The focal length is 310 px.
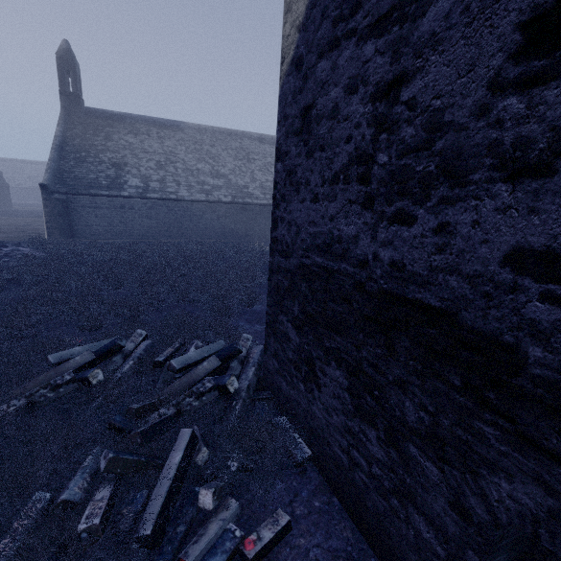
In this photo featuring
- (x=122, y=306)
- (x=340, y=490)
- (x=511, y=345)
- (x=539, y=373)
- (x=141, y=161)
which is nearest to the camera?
(x=539, y=373)

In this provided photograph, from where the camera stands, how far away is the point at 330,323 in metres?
3.14

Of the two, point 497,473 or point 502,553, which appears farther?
point 502,553

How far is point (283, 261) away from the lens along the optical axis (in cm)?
413

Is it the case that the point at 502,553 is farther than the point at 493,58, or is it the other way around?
the point at 502,553

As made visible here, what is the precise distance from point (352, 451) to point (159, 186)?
22.2 metres

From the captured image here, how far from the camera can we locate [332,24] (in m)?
2.93

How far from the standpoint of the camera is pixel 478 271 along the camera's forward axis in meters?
1.77

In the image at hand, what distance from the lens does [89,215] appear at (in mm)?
19643

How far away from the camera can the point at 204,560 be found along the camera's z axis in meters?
2.50

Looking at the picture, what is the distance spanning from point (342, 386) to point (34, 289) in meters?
8.78

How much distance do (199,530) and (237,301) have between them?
6.15 m

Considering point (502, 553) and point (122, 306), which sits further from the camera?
point (122, 306)

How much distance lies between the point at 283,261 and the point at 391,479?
8.68 ft

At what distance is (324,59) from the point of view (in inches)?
121

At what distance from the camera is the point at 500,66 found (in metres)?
1.61

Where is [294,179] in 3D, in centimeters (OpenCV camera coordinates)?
(17, -121, 374)

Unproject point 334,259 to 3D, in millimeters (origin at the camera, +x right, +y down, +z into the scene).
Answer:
(521, -203, 3026)

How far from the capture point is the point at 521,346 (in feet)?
5.22

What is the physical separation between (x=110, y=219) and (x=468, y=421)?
22659mm

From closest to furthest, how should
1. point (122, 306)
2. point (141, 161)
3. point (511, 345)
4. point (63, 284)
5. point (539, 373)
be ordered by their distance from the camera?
point (539, 373), point (511, 345), point (122, 306), point (63, 284), point (141, 161)

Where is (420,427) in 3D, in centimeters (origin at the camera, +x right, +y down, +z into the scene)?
(100, 105, 219)

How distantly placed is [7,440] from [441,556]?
168 inches
